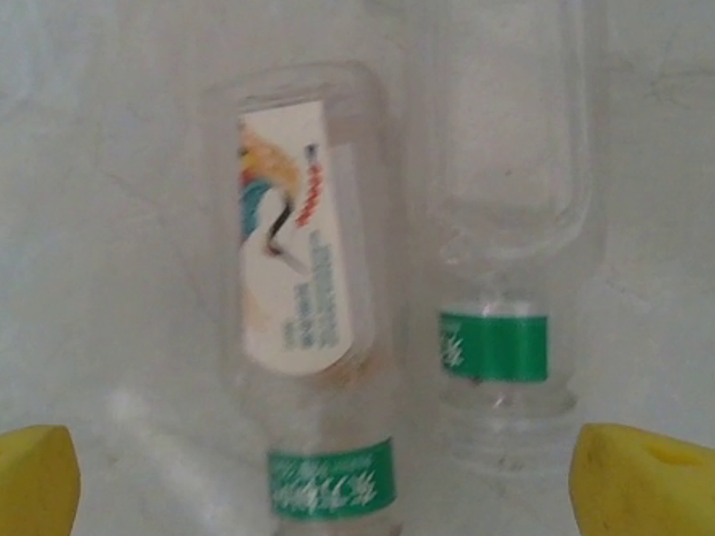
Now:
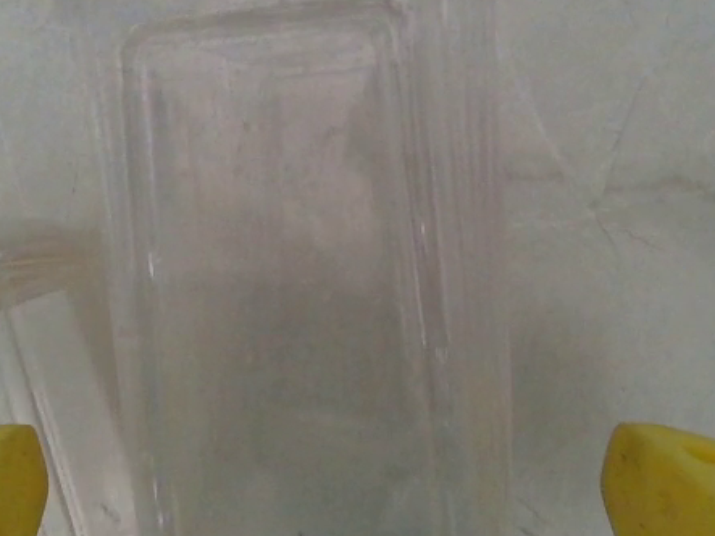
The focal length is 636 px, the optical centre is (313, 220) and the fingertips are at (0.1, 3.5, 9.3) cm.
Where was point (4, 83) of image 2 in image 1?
[286, 12]
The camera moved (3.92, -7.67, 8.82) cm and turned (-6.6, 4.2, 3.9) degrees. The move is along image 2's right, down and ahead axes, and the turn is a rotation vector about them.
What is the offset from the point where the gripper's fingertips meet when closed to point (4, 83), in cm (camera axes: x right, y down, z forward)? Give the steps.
Match in image 1: (286, 12)
Lens distortion: small
Without the rotation = (286, 12) rotated by (6.6, -4.2, -3.9) degrees = (219, -70)
Parallax in x = 219 - 4 = 215 px
Pixels from centre = 219 - 313 = -94 px
Depth = (focal length · move right - pixels from centre · move ahead) / parallax = (636 · 3.92 - (-94) · 8.82) / 215 = (2493.12 - (-829.08)) / 215 = 3322.2 / 215 = 15.5 cm
Right of the camera = (x - centre x) · depth / focal length = (4 - 313) · 15.5 / 636 = -7.5 cm
Down from the camera = (y - centre y) · depth / focal length = (83 - 220) · 15.5 / 636 = -3.3 cm
Offset = (right, down, depth) - fingertips = (-7.5, -3.3, 15.5) - (0.1, 3.5, 9.3) = (-7.6, -6.8, 6.2) cm
Between the fingers? no
